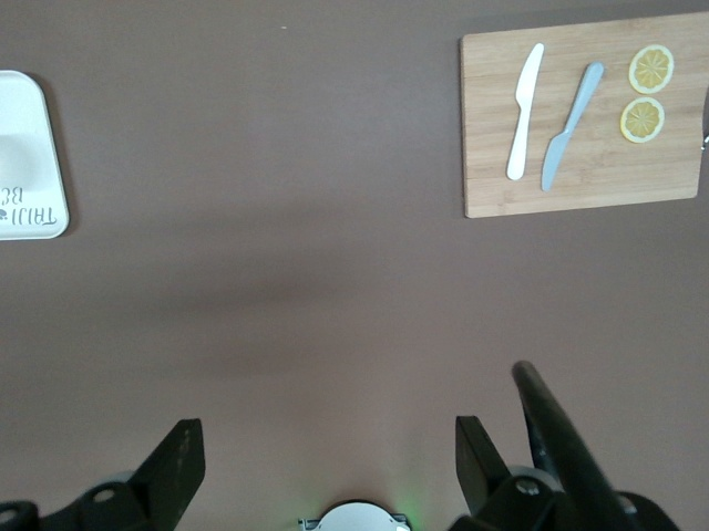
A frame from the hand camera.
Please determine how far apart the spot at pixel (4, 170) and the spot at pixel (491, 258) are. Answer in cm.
69.6
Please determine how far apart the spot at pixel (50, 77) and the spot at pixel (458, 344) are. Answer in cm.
68.1
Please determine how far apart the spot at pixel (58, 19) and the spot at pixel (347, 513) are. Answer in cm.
84.0
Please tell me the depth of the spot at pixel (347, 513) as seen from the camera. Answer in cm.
72.3
